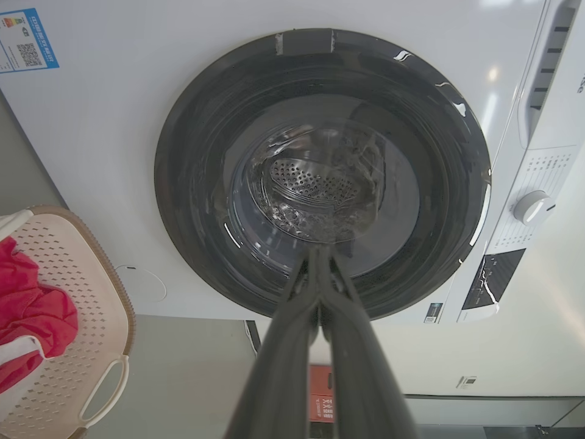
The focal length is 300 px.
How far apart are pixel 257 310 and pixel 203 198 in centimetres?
25.8

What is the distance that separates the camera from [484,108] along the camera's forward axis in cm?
42.2

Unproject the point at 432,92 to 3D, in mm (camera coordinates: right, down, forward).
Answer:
(190, -174, 394)

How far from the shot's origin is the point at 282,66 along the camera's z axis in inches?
15.41

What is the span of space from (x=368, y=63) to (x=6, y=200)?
2.001ft

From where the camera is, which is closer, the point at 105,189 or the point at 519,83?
the point at 519,83

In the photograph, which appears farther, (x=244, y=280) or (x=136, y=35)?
(x=244, y=280)

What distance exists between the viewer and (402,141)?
41.8 cm

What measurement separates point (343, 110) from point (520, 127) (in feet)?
0.939

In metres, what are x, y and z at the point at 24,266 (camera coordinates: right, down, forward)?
(-0.410, 0.073, 0.478)

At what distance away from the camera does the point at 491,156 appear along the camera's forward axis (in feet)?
1.508

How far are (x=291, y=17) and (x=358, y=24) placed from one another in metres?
0.086

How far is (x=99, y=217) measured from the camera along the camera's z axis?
0.615m

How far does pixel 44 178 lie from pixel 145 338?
52.1 centimetres

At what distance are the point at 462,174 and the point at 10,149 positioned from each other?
2.442 feet

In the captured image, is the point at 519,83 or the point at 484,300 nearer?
the point at 519,83

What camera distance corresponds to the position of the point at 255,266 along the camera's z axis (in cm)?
60.5

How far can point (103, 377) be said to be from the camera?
20.02 inches

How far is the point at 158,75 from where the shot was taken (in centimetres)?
45.2

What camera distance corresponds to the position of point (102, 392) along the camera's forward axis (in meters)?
0.522

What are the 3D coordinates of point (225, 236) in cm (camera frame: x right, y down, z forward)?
(-12.3, 3.1, 56.4)
